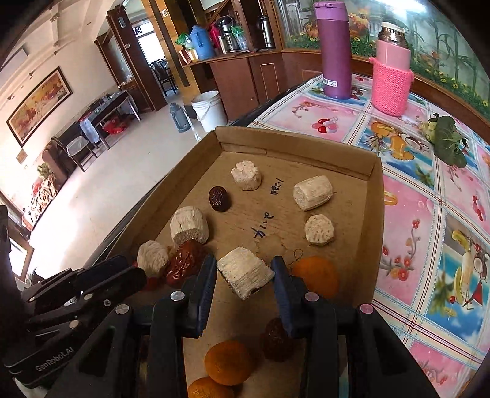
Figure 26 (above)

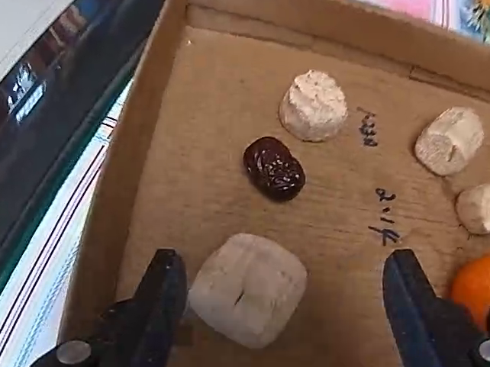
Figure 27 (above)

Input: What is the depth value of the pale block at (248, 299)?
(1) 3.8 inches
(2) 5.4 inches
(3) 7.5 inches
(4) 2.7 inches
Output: (2) 5.4 inches
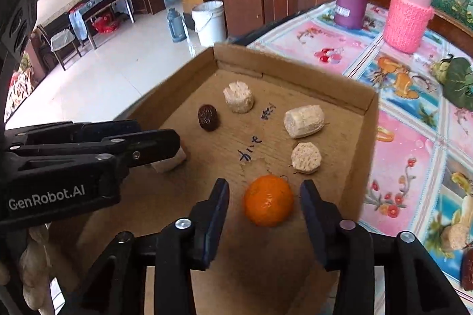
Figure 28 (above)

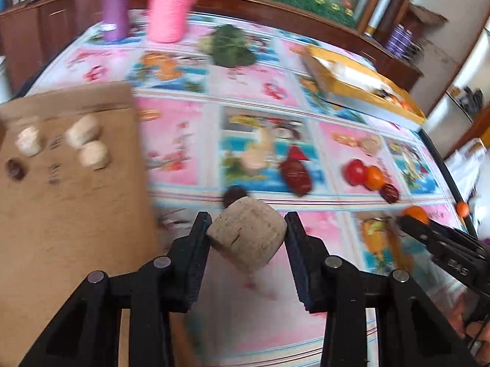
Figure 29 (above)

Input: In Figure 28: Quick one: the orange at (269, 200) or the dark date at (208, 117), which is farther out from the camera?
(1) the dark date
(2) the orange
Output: (1) the dark date
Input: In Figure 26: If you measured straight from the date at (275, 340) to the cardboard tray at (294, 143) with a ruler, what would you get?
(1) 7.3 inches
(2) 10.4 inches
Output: (1) 7.3 inches
